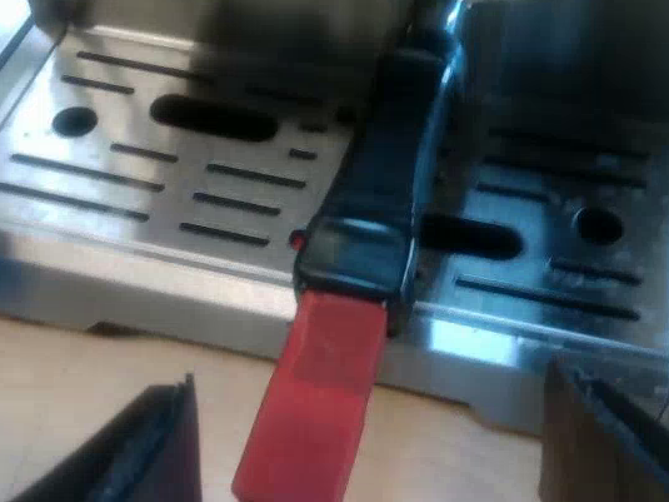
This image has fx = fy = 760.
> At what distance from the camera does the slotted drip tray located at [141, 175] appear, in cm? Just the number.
31.8
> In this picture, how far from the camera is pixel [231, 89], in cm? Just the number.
34.4
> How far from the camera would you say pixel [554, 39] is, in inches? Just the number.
12.1
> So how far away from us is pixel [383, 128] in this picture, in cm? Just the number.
19.9
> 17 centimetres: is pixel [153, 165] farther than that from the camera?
yes
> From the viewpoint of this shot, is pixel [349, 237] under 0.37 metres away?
yes
